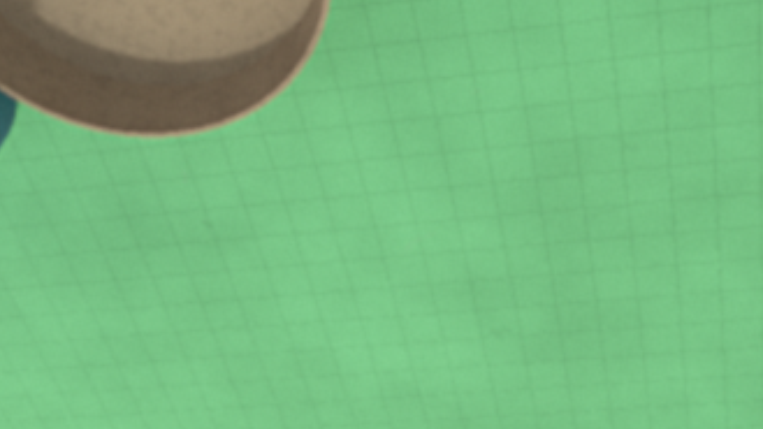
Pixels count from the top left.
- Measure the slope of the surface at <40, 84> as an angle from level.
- approx. 80 degrees
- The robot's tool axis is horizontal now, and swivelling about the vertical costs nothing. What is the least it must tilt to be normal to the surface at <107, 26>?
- approx. 90 degrees
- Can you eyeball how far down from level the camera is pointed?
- approx. 49 degrees
